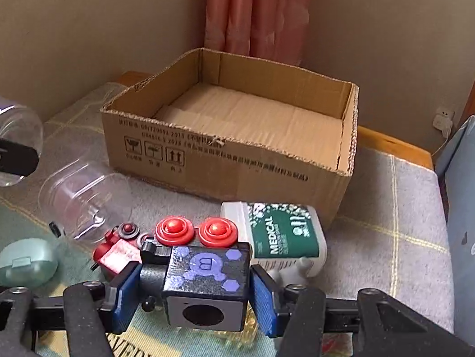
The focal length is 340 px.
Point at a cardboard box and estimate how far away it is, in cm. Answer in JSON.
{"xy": [220, 126], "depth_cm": 40.8}
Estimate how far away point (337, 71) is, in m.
1.25
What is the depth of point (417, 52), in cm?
103.1
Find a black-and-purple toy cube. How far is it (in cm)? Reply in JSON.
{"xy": [205, 293], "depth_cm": 11.6}
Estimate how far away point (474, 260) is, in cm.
61.9
